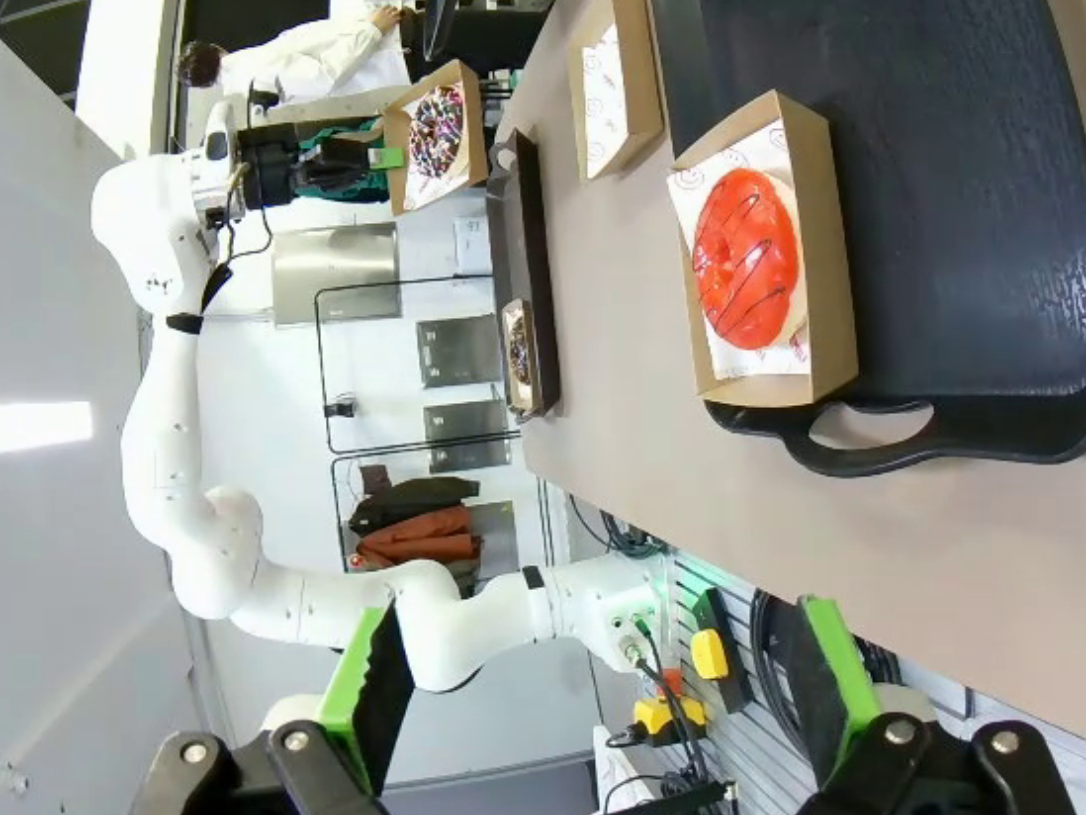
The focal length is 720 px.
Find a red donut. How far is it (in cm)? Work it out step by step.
Position in the image: (744, 238)
Edges: (746, 169), (746, 349)
Size in the image = 349 - 169 = 180 px
Actual size ≈ 9.3 cm
Depth = focal length · actual size / size in the image = 720 · 9.3 / 180 = 37.2 cm
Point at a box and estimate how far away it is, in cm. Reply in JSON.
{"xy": [633, 119], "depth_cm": 50.1}
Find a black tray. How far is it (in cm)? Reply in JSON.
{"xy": [910, 34], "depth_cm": 24.5}
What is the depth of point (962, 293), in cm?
24.9
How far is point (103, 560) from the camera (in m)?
2.65
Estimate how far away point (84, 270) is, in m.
2.70
